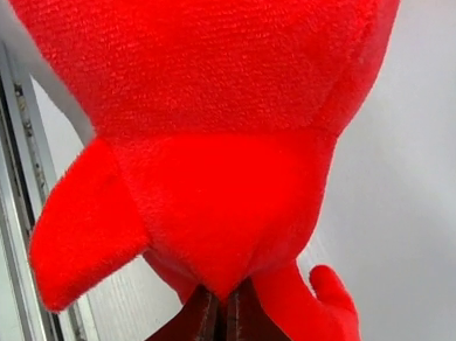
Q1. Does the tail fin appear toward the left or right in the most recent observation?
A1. Left.

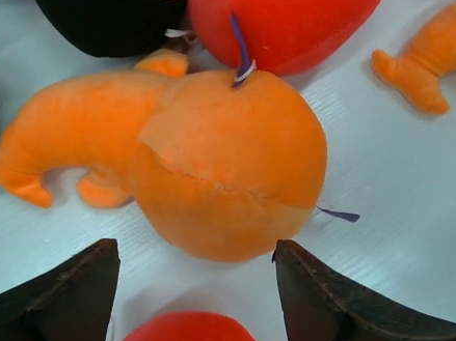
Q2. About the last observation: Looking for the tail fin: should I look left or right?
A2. Right.

